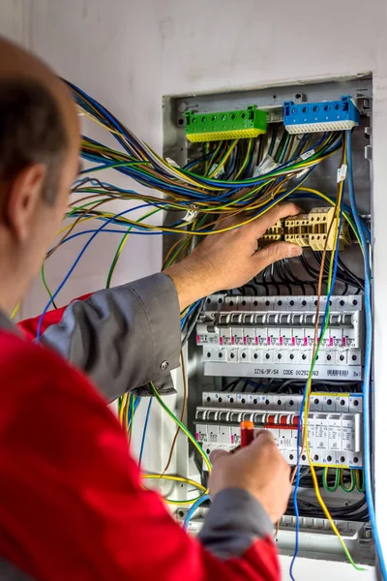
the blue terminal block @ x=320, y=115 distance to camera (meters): 1.41
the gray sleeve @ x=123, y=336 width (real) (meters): 0.13
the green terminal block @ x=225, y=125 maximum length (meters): 0.10
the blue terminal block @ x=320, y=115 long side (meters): 0.09
